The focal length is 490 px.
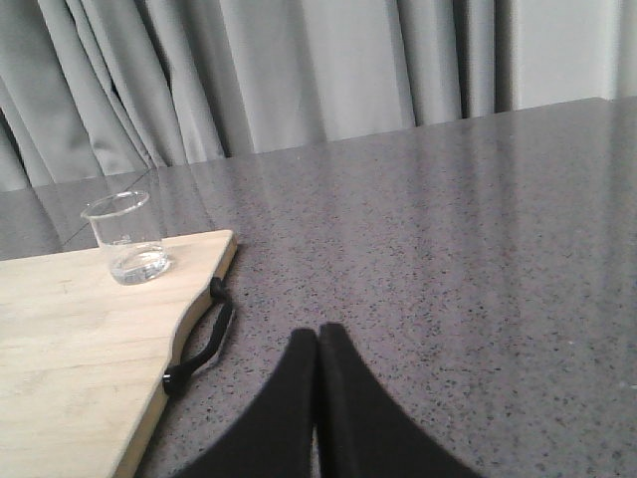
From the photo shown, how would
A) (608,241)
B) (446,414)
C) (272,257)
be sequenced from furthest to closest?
(272,257)
(608,241)
(446,414)

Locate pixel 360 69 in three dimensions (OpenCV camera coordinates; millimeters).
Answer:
(55, -228, 702)

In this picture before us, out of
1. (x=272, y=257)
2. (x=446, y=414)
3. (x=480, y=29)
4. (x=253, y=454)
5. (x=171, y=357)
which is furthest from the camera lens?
(x=480, y=29)

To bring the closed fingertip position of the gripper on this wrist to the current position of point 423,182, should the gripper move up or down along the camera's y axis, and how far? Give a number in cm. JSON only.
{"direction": "up", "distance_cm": 8.0}

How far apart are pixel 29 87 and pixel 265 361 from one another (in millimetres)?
651

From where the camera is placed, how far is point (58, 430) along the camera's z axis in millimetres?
240

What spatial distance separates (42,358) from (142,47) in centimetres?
53.3

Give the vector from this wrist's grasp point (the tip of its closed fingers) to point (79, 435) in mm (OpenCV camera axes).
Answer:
(-116, 67, 116)

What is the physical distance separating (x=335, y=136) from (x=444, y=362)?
21.29 inches

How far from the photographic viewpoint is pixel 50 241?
0.549 metres

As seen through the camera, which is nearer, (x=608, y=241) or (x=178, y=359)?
(x=178, y=359)

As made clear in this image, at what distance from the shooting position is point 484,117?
71.2cm

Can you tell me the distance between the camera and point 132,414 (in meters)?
0.240

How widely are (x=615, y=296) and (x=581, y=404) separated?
9.4 cm

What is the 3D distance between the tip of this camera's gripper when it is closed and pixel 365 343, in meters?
0.177

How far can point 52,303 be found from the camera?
369mm

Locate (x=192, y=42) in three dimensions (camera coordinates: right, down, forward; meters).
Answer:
(-0.186, -0.265, 0.700)

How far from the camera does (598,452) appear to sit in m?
0.200

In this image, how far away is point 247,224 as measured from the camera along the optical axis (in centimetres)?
49.2

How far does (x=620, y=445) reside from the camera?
7.93 inches

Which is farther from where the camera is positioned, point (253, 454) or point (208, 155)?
point (208, 155)

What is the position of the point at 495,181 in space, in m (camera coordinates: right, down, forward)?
(0.170, -0.046, 0.481)

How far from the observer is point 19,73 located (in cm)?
70.9

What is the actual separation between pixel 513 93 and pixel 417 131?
0.152m

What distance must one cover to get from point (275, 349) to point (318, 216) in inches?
7.96

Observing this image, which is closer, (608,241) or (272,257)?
(608,241)

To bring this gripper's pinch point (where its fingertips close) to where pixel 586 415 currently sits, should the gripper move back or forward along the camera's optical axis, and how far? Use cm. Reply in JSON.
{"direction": "forward", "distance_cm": 10.1}
